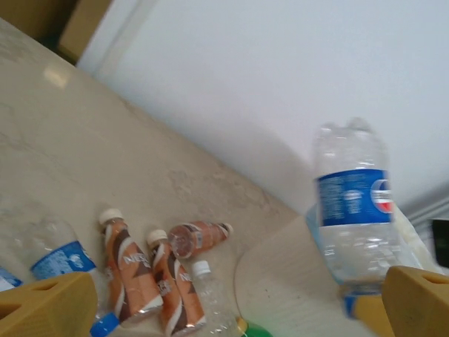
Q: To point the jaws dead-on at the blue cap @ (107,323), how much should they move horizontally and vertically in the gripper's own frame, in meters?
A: In the tool frame, pointing the fingers straight at the blue cap @ (107,323) calls for a shift of 0.148 m left and 0.225 m down.
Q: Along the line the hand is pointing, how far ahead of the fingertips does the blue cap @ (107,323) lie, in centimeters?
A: Looks like 15.2 cm.
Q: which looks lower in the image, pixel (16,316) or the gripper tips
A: Pixel (16,316) is lower in the image.
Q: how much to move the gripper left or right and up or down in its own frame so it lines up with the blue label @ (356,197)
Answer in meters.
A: To line the gripper up with the blue label @ (356,197) in its own frame, it should move 0.093 m right and 0.040 m down.
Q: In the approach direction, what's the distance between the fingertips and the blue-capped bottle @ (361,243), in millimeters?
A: Estimated 105 mm.
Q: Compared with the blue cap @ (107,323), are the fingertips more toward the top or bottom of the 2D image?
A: The fingertips are closer to the top edge than the blue cap @ (107,323).
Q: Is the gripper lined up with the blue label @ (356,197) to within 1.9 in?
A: no
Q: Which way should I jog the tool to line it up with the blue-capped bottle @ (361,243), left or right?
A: right
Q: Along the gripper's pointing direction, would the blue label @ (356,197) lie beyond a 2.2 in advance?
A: yes
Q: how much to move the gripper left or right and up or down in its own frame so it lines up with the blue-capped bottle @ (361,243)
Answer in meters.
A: Move the gripper 0.095 m right and 0.069 m down.
